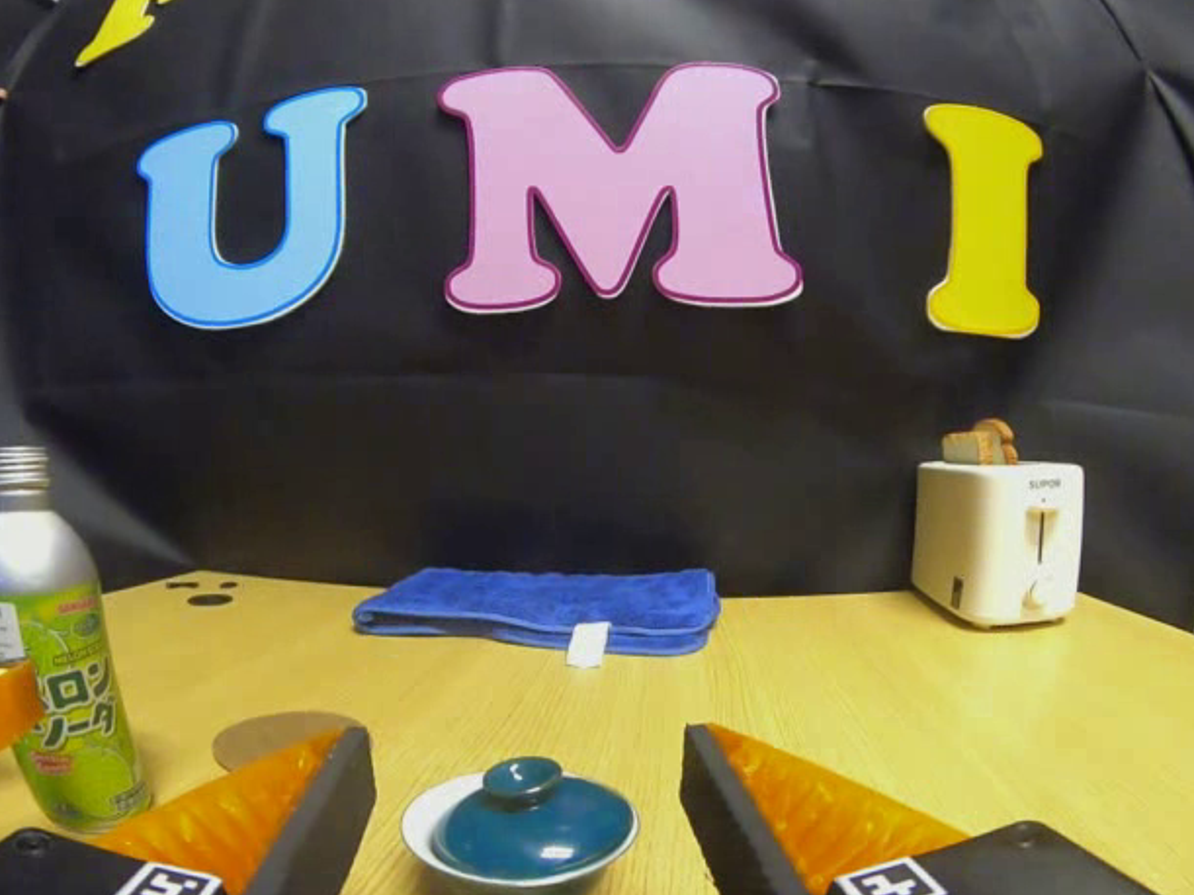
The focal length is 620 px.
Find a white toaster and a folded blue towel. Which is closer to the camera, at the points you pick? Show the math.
White toaster: at (997, 540), depth ≈ 44.2 cm
Folded blue towel: at (540, 606), depth ≈ 61.9 cm
Depths: 44.2 < 61.9
Closer to the camera: white toaster
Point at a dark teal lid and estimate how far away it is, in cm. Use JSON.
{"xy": [534, 819], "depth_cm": 17.7}
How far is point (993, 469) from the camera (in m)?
0.461
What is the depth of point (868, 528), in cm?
65.2
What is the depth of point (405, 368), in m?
0.697
